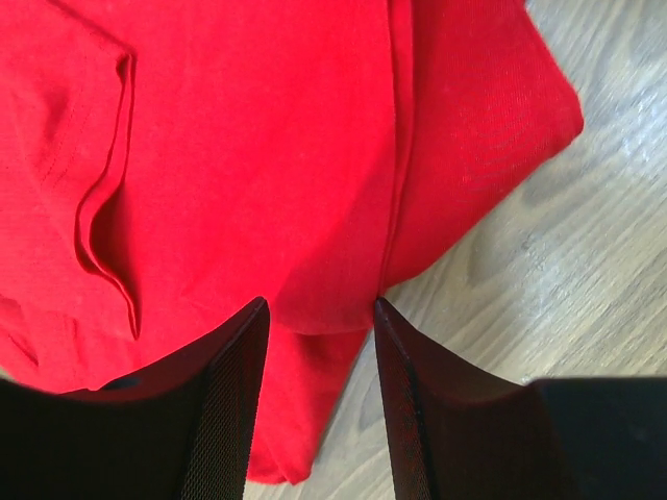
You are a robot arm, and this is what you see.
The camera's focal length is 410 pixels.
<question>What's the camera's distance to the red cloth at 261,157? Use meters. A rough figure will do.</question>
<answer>0.17 meters</answer>
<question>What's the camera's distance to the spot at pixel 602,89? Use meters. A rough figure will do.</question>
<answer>0.13 meters</answer>
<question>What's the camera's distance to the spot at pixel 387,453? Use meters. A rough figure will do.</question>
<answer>0.19 meters</answer>
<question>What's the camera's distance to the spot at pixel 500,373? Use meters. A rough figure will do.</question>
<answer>0.16 meters</answer>
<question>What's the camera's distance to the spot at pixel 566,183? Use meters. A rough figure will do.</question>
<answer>0.14 meters</answer>
